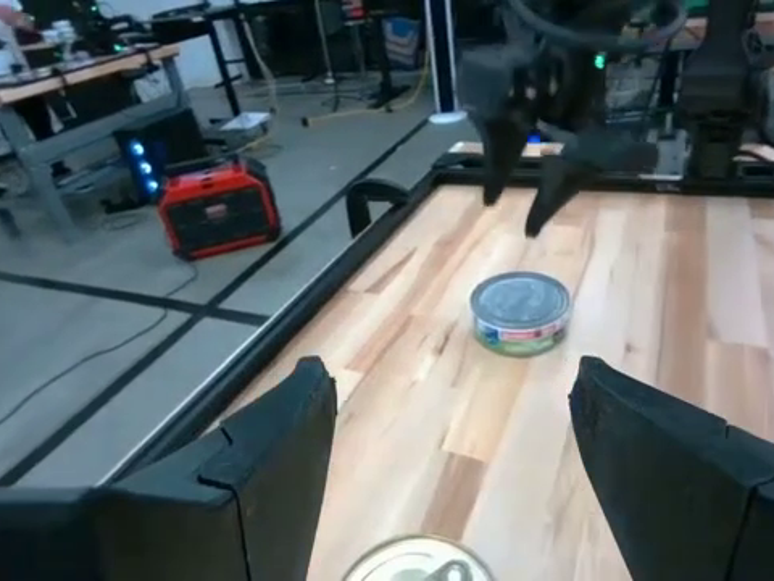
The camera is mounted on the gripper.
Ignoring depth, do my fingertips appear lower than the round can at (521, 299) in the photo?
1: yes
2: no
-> 1
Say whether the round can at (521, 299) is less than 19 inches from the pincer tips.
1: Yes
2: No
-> 1
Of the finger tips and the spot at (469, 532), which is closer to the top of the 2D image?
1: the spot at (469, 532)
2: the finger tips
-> 2
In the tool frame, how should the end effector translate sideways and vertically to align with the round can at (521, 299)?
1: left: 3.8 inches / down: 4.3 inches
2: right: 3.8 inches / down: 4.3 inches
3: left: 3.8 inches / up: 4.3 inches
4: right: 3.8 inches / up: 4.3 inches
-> 2
